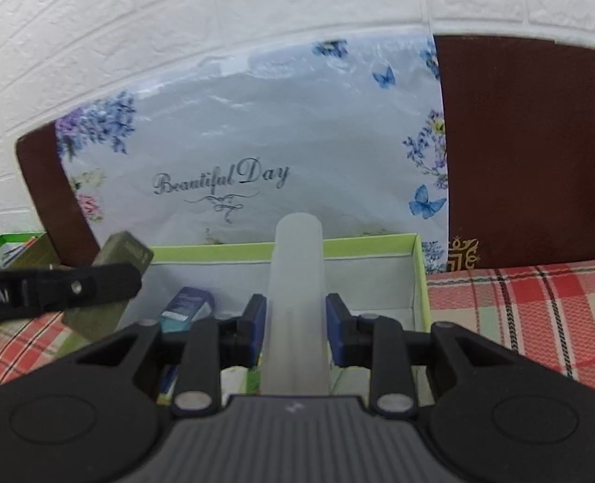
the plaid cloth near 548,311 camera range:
25.9 cm
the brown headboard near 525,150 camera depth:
26.8 cm
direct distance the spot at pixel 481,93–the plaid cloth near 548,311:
21.2 cm
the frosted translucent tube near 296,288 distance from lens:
13.9 cm
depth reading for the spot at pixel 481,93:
25.4 cm
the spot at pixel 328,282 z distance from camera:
30.5 cm
